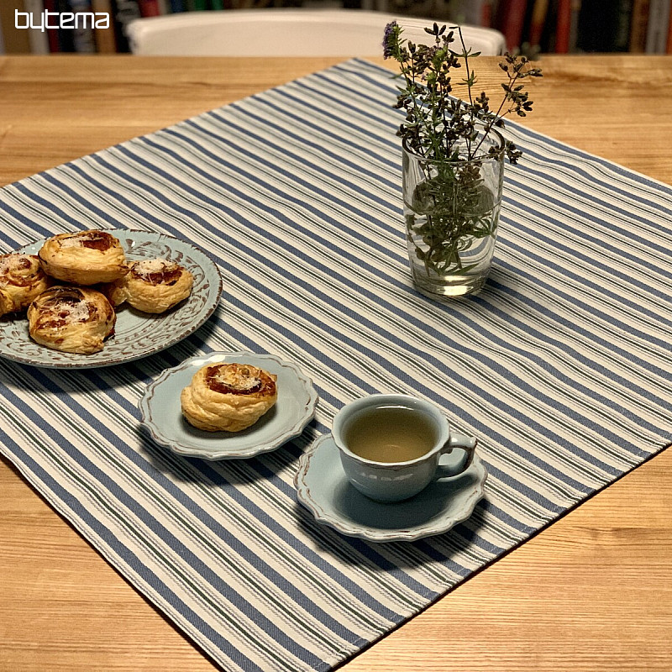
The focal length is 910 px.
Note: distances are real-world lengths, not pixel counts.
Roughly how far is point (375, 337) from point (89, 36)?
205cm

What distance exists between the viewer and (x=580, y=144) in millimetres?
1471

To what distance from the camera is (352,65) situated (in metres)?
1.75

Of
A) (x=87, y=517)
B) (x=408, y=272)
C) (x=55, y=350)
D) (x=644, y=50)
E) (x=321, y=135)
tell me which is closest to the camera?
(x=87, y=517)

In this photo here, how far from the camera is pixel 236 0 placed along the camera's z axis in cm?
273

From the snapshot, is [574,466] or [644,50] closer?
[574,466]

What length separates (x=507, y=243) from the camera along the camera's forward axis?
1218 mm

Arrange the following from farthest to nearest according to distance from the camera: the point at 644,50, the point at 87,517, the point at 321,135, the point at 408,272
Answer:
the point at 644,50 → the point at 321,135 → the point at 408,272 → the point at 87,517

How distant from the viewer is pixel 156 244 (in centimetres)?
117

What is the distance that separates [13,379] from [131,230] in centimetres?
27

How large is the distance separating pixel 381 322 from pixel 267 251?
229mm

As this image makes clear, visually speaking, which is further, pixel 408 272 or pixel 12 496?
pixel 408 272

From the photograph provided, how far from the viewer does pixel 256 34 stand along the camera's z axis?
1970 mm

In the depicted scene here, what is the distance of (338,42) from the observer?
196 centimetres

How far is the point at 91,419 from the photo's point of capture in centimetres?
94

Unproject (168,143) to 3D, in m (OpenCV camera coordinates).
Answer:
(-0.28, -0.32, 1.52)

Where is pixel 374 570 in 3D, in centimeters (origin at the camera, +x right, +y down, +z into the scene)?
(3, 19, 76)

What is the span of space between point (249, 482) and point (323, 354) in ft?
0.71

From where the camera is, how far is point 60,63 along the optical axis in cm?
180

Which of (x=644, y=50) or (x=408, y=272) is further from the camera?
(x=644, y=50)

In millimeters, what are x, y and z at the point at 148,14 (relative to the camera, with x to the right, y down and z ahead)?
(-544, -932, 2645)

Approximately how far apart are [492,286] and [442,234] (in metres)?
0.12

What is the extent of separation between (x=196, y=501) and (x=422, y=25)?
637mm
